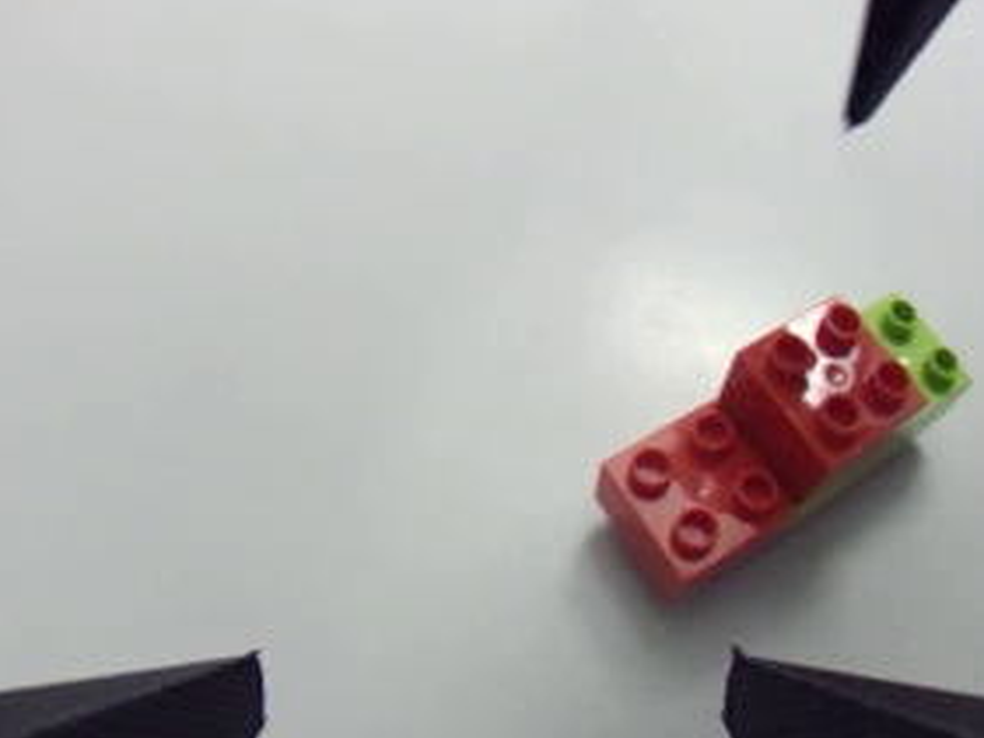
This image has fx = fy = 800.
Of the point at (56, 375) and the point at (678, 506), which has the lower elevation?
The point at (56, 375).
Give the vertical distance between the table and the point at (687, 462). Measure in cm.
2.9 cm.
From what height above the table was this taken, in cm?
17.9 cm.
